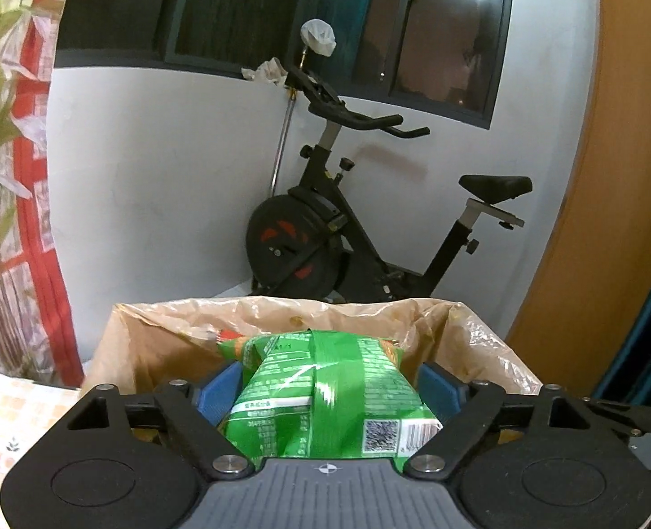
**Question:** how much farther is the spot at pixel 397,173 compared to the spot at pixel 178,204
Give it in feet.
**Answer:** That's about 0.6 feet.

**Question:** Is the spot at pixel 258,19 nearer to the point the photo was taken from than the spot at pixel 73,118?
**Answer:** No

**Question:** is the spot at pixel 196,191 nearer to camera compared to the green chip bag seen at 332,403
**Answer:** No

